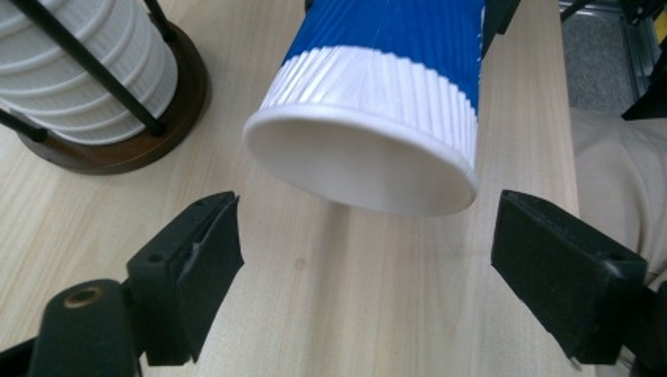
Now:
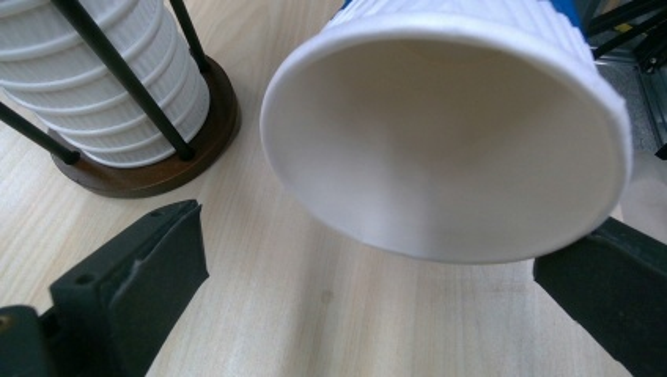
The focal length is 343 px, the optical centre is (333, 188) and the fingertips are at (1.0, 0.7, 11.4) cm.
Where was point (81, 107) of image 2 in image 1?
[41, 89]
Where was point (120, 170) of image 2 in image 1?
[91, 147]
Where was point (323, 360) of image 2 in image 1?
[297, 320]
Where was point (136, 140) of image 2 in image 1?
[103, 118]
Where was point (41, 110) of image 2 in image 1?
[2, 93]
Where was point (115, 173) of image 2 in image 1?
[86, 151]
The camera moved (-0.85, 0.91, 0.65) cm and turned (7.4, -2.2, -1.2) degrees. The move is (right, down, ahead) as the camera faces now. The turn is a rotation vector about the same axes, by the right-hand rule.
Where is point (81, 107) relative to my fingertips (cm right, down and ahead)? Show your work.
Match in image 1: (41, 89)
Lens distortion: small
With the camera's turn undone = (41, 89) rotated by (-7.4, 2.2, 1.2) degrees = (72, 132)
Parallax in y = 132 - 107 = 25 px
Pixels from centre = 132 - 188 = -56 px
Depth = (focal length * move down - pixels from centre * move ahead) / parallax = (343 * 0.91 - (-56) * 0.65) / 25 = (312.13 - (-36.4)) / 25 = 348.53 / 25 = 13.9 cm
Right of the camera ≈ -10.4 cm
Down from the camera ≈ -3.3 cm
Offset = (right, down, depth) - fingertips = (-10.4, -3.3, 13.9) - (1.0, 0.7, 11.4) = (-11.4, -4.0, 2.5) cm
Would closing now pinch that exact spot? no
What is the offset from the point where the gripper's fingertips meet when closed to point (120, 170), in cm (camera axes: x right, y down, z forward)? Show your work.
Match in image 1: (91, 147)
Lens distortion: small
With the camera's turn undone = (91, 147) rotated by (-7.4, 2.2, 1.2) degrees = (112, 187)
Parallax in y = 187 - 170 = 17 px
Pixels from centre = 187 - 188 = -1 px
Depth = (focal length * move down - pixels from centre * move ahead) / parallax = (343 * 0.91 - (-1) * 0.65) / 17 = (312.13 - (-0.65)) / 17 = 312.78 / 17 = 18.4 cm
Right of the camera ≈ -11.6 cm
Down from the camera ≈ -1.0 cm
Offset = (right, down, depth) - fingertips = (-11.6, -1.0, 18.4) - (1.0, 0.7, 11.4) = (-12.6, -1.7, 7.0) cm
Would closing now pinch that exact spot? no
